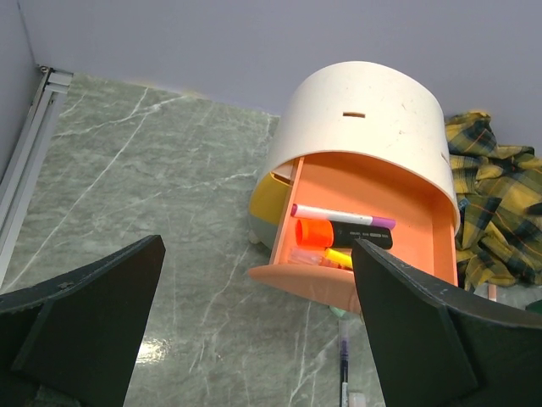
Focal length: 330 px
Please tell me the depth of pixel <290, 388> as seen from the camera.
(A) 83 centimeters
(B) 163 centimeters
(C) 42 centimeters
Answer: C
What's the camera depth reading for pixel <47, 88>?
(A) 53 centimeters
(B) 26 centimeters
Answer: A
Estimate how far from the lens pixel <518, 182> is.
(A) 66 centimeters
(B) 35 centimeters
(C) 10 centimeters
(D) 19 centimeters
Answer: A
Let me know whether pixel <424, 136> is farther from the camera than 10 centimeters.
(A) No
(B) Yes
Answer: B
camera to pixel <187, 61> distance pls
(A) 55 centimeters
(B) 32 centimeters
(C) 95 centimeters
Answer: A
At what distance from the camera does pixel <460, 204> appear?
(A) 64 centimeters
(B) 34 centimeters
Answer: A
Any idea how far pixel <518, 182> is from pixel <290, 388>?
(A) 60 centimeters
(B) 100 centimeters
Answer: A
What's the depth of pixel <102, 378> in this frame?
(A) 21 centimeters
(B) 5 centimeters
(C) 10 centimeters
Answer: C
